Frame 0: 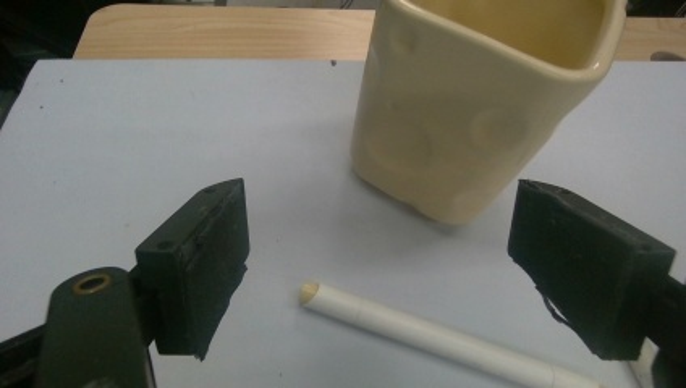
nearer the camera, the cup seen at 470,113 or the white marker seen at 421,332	The cup
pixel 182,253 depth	6.6 cm
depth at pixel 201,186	19.9 cm
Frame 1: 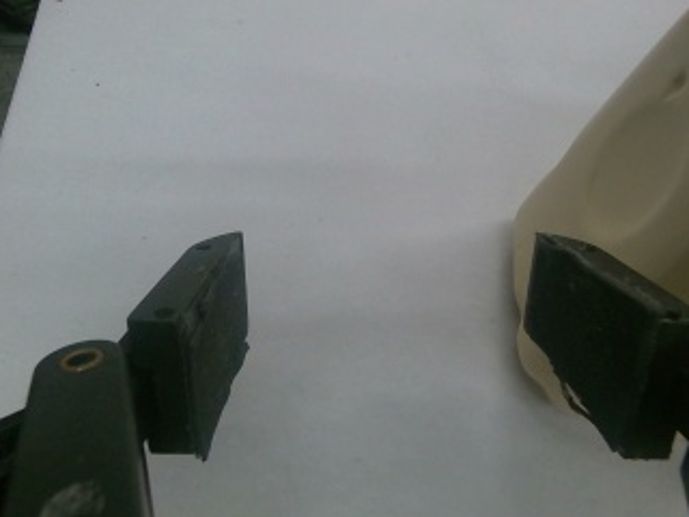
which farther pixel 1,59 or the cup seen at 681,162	Pixel 1,59
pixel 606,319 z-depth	7.8 cm
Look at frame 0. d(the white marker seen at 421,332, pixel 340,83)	17.7 cm
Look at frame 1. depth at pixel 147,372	6.7 cm
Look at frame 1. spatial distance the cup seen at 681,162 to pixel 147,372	10.9 cm
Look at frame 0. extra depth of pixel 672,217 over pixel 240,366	7.1 cm
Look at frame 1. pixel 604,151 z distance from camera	12.1 cm
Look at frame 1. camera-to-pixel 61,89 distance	17.1 cm
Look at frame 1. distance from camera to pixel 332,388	13.4 cm
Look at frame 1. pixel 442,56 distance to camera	22.5 cm
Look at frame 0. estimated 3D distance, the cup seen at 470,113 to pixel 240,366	14.4 cm
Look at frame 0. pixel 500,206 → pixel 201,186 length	17.7 cm
